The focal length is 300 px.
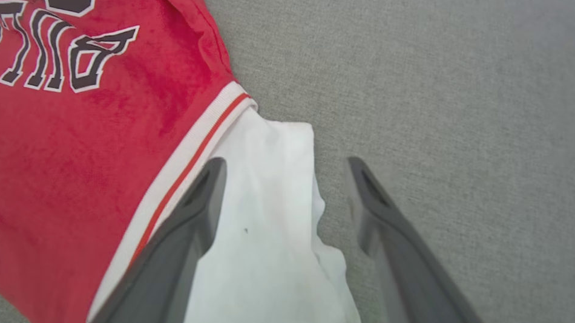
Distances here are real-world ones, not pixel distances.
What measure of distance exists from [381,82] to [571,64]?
178mm

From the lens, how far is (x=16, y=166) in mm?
164

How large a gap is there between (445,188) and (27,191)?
248 mm

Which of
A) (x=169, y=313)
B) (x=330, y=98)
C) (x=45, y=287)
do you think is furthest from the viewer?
(x=330, y=98)

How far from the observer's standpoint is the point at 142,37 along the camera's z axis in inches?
7.81

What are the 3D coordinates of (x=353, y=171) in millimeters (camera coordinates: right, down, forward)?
(21, 3, 98)

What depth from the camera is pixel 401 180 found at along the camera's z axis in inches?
7.34

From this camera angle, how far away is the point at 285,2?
8.97 inches

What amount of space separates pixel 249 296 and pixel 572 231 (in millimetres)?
204

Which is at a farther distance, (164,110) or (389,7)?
(389,7)

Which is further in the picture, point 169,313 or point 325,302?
point 325,302

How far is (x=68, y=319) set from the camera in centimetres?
14.0

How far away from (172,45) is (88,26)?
63mm

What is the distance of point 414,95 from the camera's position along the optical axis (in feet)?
0.68

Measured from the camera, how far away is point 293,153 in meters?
0.17

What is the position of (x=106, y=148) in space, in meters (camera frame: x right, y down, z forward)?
(-0.108, -0.008, 0.171)

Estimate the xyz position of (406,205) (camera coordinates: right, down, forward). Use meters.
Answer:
(0.072, 0.027, 0.182)

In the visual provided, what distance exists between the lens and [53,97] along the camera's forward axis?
0.589 feet

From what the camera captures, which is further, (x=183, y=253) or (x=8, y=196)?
(x=8, y=196)

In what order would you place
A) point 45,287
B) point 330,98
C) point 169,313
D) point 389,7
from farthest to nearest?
point 389,7, point 330,98, point 45,287, point 169,313

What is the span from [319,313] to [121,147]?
145mm

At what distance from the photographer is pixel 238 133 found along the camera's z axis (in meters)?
0.18

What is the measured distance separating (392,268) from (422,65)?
19.1cm
